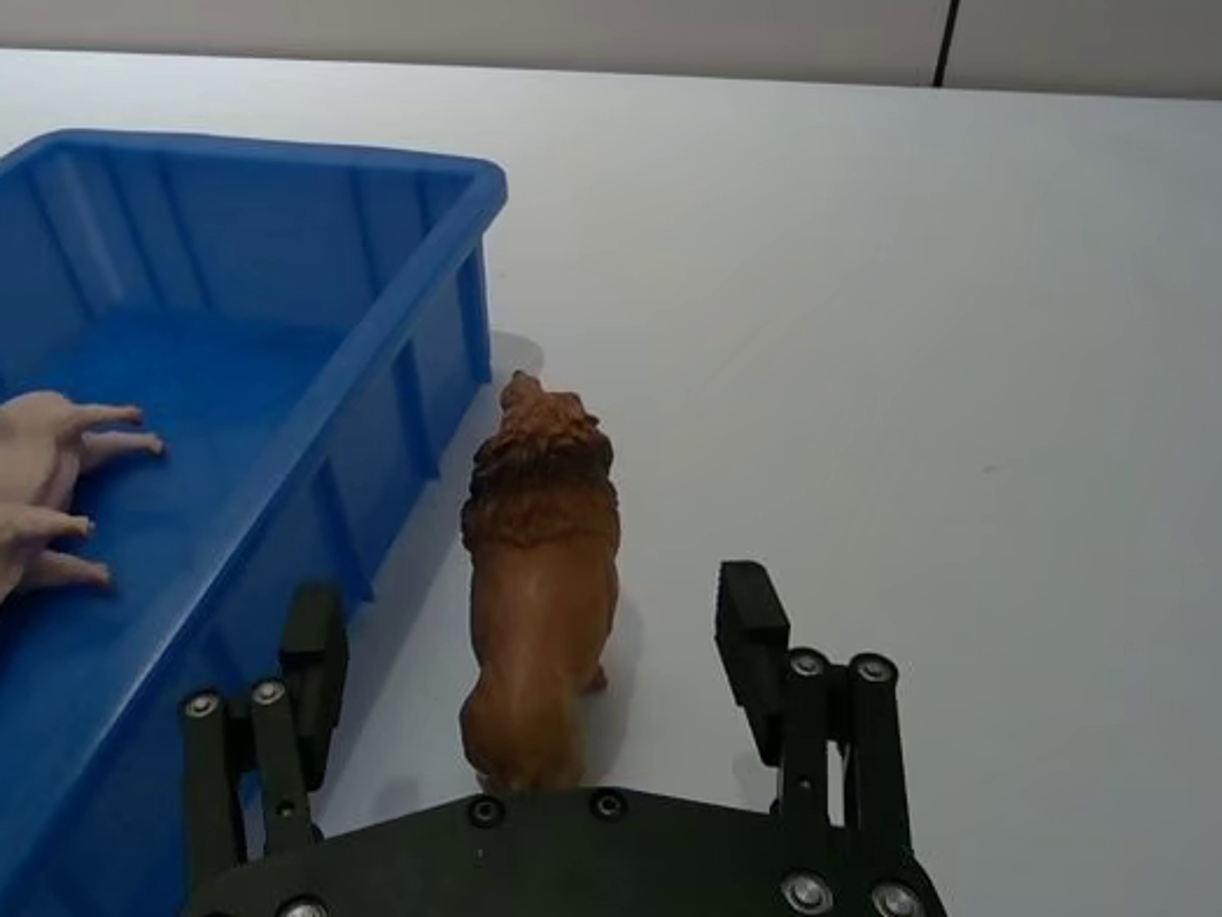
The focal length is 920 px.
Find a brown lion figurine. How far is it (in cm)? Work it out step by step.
Location: (542, 533)
Edge pixels: (471, 581), (616, 583)
Apparent size = sqrt((616 - 471)**2 + (583 - 581)**2) = 145 px
Physical size ~ 3.0 cm
Depth = focal length * physical size / apparent size = 920 * 3.0 / 145 = 19.0 cm
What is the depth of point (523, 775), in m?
0.161
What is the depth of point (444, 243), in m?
0.249
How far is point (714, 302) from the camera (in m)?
0.343
